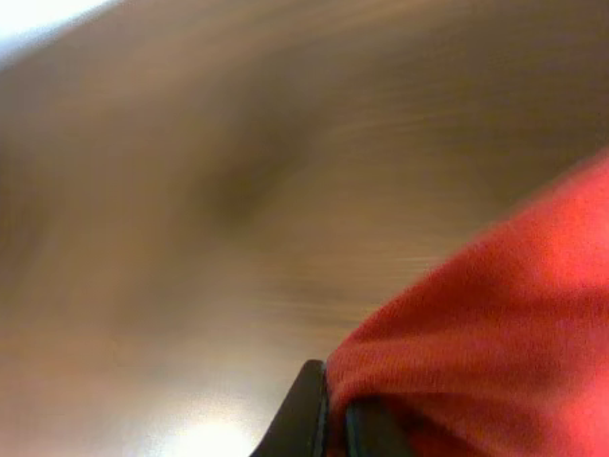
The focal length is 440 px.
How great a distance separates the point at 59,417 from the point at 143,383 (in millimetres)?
167

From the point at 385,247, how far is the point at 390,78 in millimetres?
139

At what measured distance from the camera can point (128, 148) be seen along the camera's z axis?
21.12 inches

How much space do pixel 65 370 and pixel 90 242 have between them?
16.4 cm

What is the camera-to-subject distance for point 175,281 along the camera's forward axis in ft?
1.545

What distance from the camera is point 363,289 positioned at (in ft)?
1.150

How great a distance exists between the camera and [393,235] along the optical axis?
13.40 inches

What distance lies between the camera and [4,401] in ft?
2.091

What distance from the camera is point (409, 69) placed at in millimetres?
345

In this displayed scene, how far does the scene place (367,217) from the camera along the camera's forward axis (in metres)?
0.354

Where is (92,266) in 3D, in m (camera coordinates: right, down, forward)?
(-0.260, 0.047, 0.554)

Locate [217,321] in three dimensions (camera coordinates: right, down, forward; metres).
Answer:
(-0.084, 0.091, 0.434)

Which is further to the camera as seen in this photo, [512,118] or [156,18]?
[156,18]

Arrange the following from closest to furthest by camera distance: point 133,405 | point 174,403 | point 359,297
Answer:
point 359,297, point 174,403, point 133,405

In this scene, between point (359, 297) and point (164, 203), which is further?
point (164, 203)

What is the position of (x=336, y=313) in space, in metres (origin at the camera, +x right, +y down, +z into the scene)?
(0.027, 0.071, 0.362)

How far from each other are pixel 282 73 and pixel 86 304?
0.372 metres

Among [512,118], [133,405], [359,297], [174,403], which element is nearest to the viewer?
[512,118]

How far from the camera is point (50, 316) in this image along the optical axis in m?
0.594

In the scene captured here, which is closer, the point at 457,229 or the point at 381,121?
the point at 457,229

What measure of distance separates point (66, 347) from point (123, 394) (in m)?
0.123

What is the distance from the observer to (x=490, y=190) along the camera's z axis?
0.303 m

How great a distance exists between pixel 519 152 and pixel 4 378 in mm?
721
